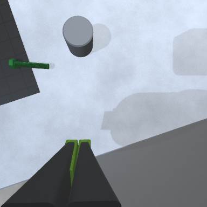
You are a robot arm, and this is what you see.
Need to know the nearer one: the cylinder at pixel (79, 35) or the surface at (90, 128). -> cylinder at pixel (79, 35)
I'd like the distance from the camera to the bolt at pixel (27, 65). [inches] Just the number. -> 5.2
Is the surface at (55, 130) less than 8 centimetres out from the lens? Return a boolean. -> False
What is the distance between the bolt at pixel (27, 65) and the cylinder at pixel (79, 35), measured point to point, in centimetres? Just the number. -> 6.3
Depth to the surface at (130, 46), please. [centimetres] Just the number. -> 15.1
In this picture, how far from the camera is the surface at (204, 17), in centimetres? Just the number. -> 15.7
